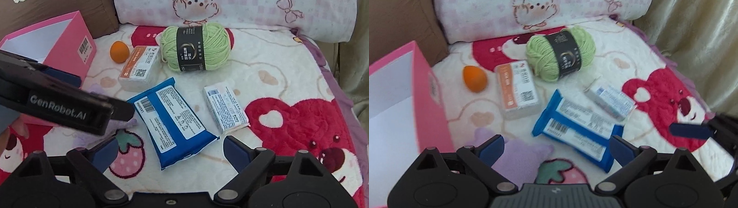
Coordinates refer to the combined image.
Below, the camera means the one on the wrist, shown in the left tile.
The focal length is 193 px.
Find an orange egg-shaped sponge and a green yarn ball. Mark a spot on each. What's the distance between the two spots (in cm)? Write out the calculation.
Orange egg-shaped sponge: pixel (119, 51), depth ≈ 36.6 cm
Green yarn ball: pixel (196, 48), depth ≈ 29.3 cm
Gap across the image ≈ 14.2 cm
Depth gap = 36.6 - 29.3 = 7.3 cm
Straight-line distance = √(gap across the image² + depth gap²) = √(14.2² + 7.3²) = 16.0 cm
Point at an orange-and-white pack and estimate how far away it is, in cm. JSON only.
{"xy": [140, 69], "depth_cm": 31.7}
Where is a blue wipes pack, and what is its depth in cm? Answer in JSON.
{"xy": [172, 121], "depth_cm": 26.2}
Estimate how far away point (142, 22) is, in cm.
43.1
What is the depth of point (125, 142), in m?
0.271
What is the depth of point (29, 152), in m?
0.277
